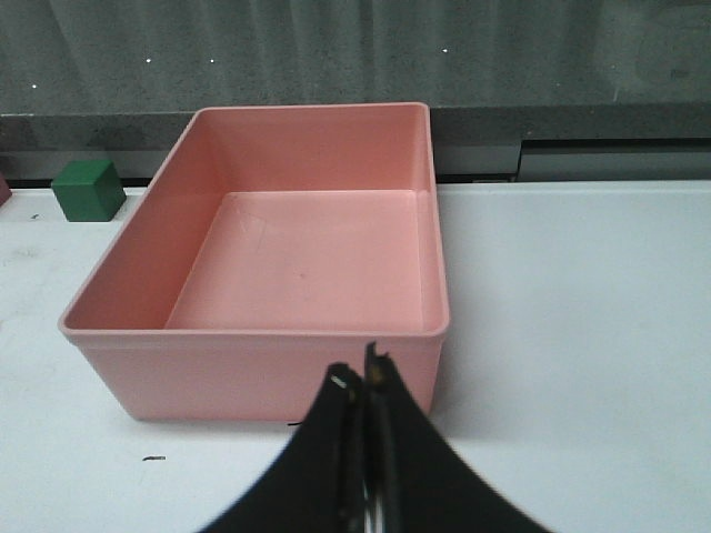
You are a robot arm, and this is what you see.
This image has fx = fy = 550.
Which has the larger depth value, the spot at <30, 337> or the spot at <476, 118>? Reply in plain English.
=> The spot at <476, 118> is the more distant one.
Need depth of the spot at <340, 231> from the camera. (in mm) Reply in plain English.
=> Somewhere near 559 mm.
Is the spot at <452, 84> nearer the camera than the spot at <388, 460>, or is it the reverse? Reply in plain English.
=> It's the spot at <388, 460>.
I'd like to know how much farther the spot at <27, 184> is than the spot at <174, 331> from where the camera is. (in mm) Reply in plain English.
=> It's 342 mm deeper.
